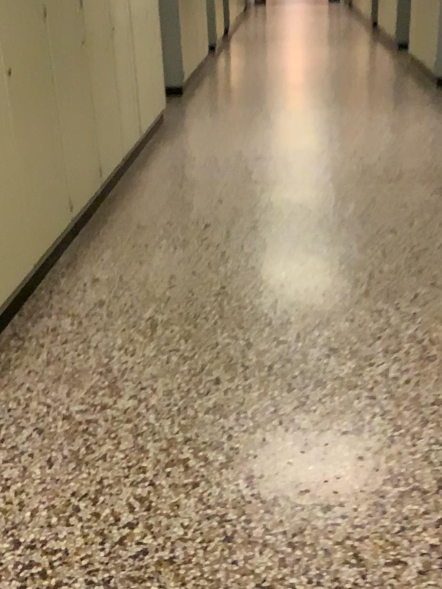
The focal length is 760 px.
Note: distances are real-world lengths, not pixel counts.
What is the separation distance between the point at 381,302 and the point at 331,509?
52.9 inches

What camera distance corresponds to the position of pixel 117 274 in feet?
11.9

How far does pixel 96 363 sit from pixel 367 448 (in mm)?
1071

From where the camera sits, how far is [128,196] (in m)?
4.73

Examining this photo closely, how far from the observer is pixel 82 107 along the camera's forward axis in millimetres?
4090

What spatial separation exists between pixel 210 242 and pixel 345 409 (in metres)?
1.68

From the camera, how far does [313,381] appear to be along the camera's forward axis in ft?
8.69

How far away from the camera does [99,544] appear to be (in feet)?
6.37

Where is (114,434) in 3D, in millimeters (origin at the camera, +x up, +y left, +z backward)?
(-438, 333, -2394)

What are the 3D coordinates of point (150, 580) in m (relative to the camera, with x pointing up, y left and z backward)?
(-0.68, 0.17, -1.82)

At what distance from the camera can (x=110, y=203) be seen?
4.62 m

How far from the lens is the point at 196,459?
2259mm

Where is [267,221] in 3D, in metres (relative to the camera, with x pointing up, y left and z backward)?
(0.41, -0.26, -4.22)

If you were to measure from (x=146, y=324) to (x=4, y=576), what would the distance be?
1388mm

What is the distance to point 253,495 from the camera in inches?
82.6

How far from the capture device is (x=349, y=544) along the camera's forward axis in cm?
190
